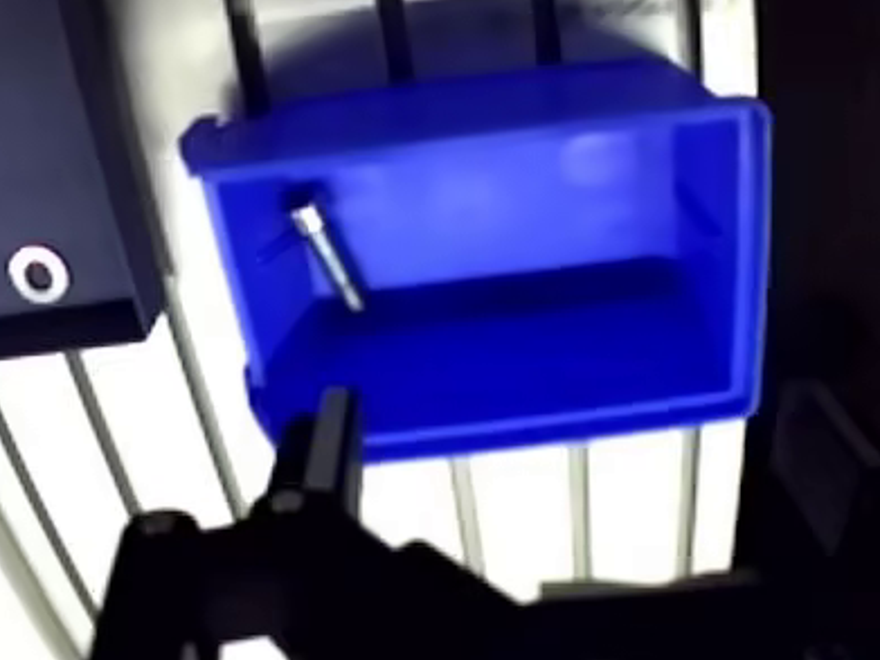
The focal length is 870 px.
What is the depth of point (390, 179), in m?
0.300
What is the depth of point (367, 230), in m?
0.309
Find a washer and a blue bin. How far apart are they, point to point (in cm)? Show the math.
Washer: at (34, 255), depth ≈ 30.3 cm
Blue bin: at (539, 197), depth ≈ 30.4 cm
Offset across the image ≈ 18.8 cm
Depth offset = 30.4 - 30.3 = 0.1 cm
Total distance = √(offset across the image² + depth offset²) = √(18.8² + 0.1²) = 18.8 cm
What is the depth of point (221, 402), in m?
0.344
